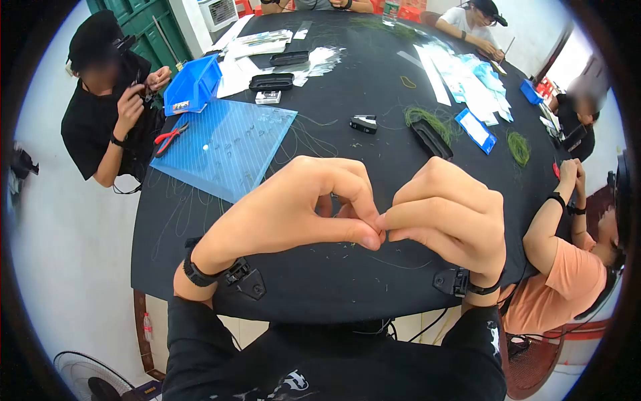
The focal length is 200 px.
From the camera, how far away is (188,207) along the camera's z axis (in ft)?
1.117

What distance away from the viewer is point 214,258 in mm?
135

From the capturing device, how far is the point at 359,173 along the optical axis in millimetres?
150

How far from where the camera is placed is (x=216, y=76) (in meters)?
0.428

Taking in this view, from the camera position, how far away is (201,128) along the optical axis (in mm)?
405

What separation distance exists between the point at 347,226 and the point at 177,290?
25.5 cm

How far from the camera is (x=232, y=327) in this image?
84.7cm

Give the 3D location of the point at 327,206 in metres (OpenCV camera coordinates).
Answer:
(0.007, 0.004, 0.175)

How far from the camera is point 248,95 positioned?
43.0 cm

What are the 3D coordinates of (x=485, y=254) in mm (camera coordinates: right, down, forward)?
(100, 32, 90)

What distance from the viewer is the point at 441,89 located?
1.507 feet

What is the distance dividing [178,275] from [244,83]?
1.527 feet

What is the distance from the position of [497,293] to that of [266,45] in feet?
2.753

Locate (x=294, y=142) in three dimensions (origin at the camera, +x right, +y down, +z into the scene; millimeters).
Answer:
(-51, -115, 386)

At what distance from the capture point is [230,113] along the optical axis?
16.40 inches
